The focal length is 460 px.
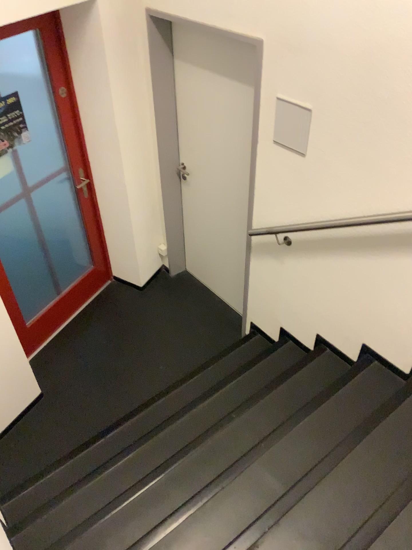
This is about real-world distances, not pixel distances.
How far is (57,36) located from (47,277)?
1.55 meters

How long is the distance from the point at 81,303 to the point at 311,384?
201 centimetres

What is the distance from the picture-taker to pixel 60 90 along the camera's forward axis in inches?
111

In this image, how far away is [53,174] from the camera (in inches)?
120

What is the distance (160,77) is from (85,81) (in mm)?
464

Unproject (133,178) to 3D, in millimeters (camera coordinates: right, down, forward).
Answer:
(-503, -633, 3180)

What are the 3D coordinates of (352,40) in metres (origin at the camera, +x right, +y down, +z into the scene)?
(0.56, -0.86, 1.72)

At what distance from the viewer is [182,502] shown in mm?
1953

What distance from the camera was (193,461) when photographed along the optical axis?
2.13 metres

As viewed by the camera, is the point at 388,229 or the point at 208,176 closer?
the point at 388,229

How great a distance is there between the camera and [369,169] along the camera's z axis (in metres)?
1.89

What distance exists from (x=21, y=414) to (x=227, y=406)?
1.35 m

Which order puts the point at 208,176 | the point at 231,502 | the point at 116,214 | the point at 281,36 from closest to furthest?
1. the point at 231,502
2. the point at 281,36
3. the point at 208,176
4. the point at 116,214

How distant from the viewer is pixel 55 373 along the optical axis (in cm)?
316

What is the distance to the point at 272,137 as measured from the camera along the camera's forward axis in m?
2.25

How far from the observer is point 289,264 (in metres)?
2.59

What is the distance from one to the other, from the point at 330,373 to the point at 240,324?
900 millimetres

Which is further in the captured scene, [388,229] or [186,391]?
[186,391]

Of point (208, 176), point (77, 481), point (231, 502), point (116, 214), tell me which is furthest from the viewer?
point (116, 214)

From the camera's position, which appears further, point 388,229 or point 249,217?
point 249,217

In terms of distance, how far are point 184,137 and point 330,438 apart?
6.96 ft

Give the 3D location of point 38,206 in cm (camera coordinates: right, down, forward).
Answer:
(-110, -41, 300)

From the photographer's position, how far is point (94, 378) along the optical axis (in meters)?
3.12
